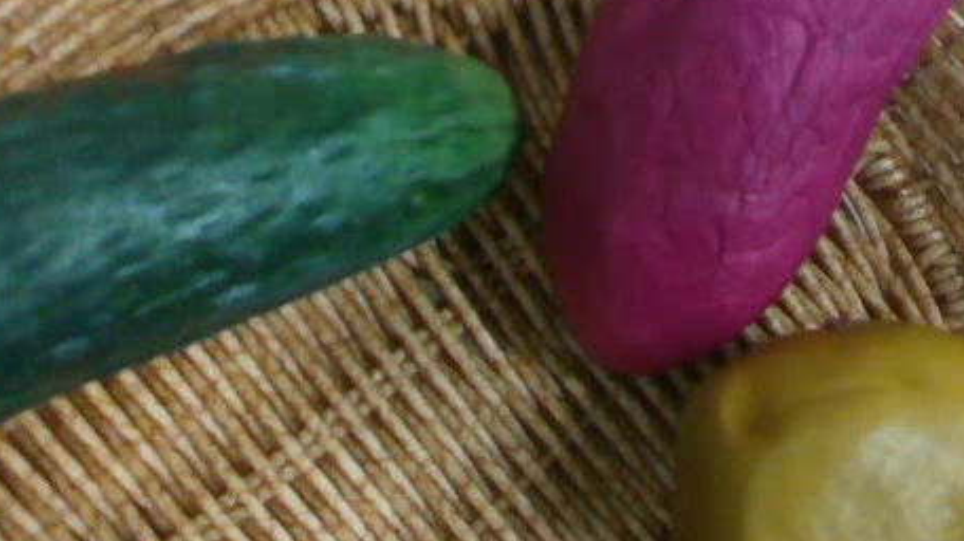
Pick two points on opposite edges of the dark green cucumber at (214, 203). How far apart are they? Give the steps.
Physical size ≈ 3.7 cm
Edges: (152, 61), (261, 311)
Apparent size = √((261 − 152)² + (311 − 61)²) = 273 px
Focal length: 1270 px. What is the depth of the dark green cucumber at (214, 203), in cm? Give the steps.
Depth = focal length × physical size / apparent size = 1270 × 3.7 / 273 = 17.2 cm
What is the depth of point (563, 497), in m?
0.222
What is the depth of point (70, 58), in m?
0.210
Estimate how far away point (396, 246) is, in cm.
19.3
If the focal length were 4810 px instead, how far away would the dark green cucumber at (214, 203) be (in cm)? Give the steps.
Depth = focal length × physical size / apparent size = 4810 × 3.7 / 273 = 65.2 cm
